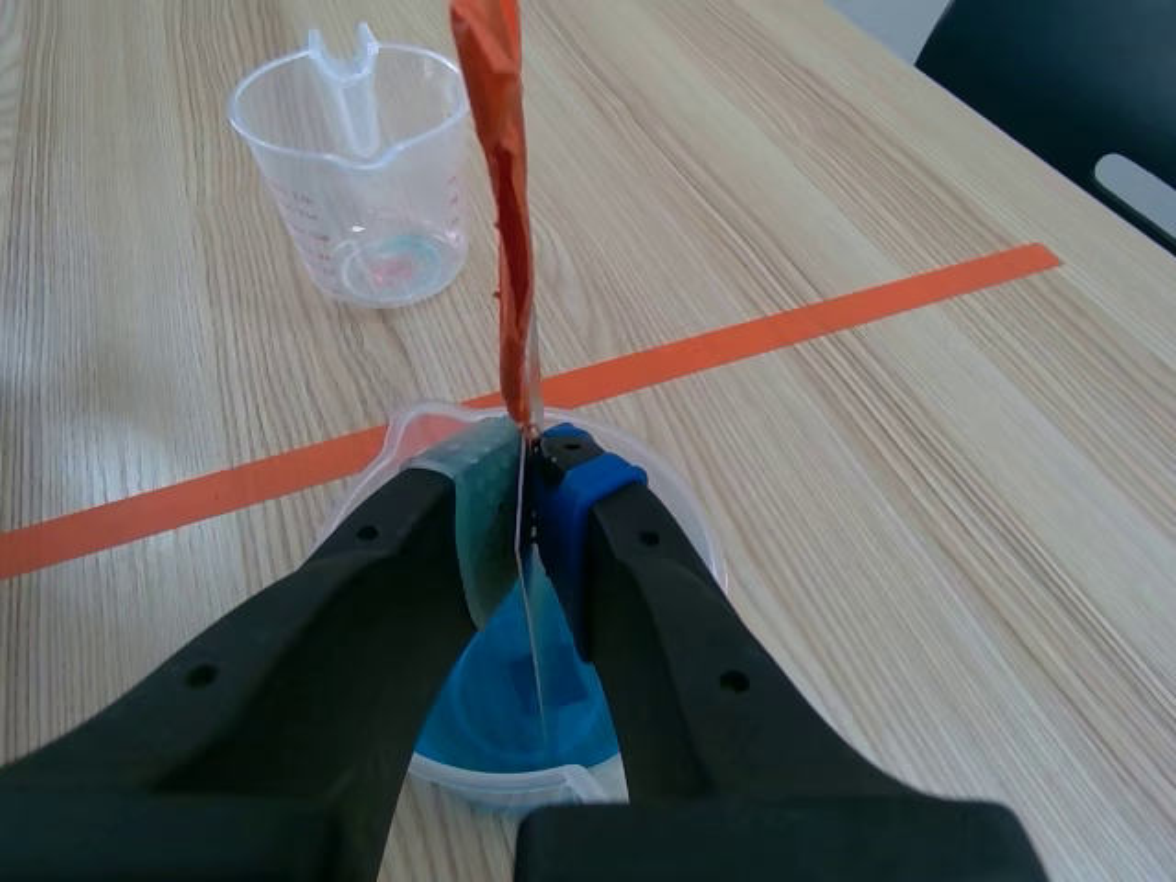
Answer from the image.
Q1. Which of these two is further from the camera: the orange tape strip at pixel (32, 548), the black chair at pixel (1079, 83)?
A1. the black chair

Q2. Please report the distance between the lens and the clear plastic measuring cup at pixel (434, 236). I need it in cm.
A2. 31 centimetres

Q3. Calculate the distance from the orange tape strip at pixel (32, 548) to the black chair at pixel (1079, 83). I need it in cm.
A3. 71 centimetres

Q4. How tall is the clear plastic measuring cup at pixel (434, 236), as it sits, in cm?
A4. 9 centimetres

